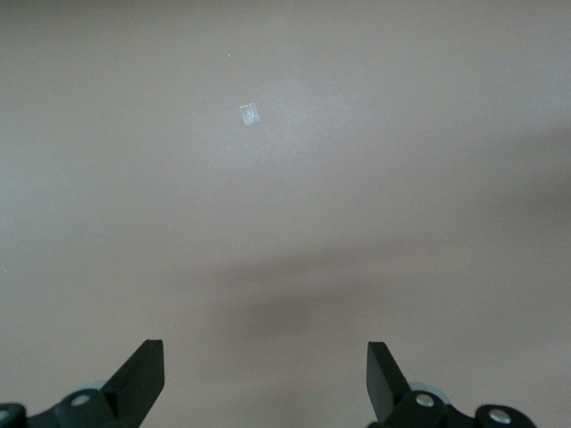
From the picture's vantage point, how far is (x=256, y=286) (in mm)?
563

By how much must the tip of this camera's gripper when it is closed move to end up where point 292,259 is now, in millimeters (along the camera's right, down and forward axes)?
(17, 4, 392)

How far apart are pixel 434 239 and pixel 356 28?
34.3cm

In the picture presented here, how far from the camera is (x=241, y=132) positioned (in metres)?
0.531

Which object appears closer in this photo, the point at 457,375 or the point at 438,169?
the point at 438,169

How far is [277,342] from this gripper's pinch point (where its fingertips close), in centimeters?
43.5

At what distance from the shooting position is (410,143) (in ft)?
1.737

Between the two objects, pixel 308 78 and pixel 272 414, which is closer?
pixel 308 78

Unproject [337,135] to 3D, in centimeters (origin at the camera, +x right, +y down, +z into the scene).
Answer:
(7.6, -12.6, 53.0)

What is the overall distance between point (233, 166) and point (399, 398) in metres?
0.465

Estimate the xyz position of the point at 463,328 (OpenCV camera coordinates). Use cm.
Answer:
(28.9, 18.3, 56.6)

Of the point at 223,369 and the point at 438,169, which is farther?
the point at 223,369

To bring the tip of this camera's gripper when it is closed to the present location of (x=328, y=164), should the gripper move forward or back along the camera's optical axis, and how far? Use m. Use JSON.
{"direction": "forward", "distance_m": 0.372}

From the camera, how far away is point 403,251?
55.2 cm

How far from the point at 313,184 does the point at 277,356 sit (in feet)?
0.959

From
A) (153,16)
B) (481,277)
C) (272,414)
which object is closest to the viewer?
(153,16)

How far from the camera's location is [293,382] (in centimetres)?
58.3

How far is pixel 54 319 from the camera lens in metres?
0.576

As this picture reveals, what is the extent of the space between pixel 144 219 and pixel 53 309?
22.4cm

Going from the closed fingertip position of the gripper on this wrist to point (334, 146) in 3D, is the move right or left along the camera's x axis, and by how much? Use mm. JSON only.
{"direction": "right", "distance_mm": 81}

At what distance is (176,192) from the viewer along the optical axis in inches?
21.47

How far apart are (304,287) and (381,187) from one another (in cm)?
20.1

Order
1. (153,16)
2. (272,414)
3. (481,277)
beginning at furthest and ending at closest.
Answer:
(272,414), (481,277), (153,16)

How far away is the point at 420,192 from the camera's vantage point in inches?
21.23

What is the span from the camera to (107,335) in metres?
0.578

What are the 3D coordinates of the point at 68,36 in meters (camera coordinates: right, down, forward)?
(-0.331, -0.274, 0.515)

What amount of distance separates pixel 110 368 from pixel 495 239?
2.210 feet
